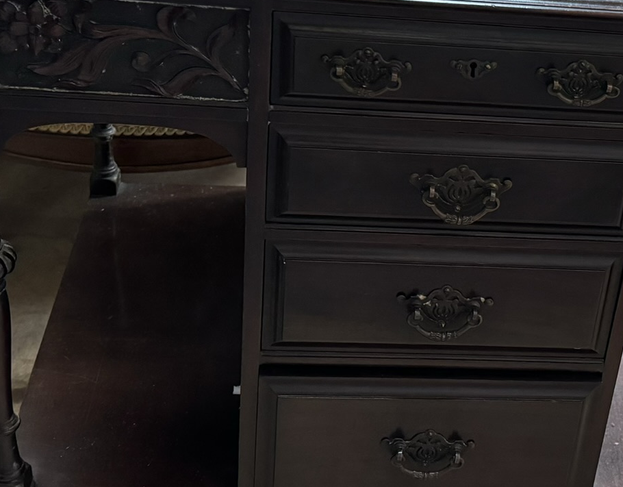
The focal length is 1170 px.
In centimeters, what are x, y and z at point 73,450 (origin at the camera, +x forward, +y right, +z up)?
(118, -23, -20)

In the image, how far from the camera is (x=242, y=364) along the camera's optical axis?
1.07m

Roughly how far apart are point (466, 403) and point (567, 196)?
23 centimetres

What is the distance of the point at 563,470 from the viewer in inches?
43.7

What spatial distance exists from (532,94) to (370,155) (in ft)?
0.45

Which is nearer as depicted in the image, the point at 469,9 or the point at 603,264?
the point at 469,9

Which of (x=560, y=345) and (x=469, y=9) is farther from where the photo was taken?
(x=560, y=345)

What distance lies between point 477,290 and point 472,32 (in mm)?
245

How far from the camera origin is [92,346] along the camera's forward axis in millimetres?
1312

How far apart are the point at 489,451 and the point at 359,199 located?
30cm

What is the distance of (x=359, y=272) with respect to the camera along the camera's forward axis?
99 cm

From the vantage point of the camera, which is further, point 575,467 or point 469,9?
point 575,467

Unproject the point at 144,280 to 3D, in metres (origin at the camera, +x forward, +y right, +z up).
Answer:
(1.40, -0.19, -0.04)

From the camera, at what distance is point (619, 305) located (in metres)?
1.01

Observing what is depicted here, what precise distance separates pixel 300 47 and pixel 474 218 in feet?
0.68

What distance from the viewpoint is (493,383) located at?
1.06 metres

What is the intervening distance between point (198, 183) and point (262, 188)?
75 cm

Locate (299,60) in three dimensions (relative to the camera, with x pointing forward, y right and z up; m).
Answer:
(0.88, -0.01, 0.14)

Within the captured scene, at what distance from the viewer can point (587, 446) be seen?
1094mm

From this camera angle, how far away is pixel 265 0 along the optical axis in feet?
2.76

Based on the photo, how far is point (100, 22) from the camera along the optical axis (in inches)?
34.4
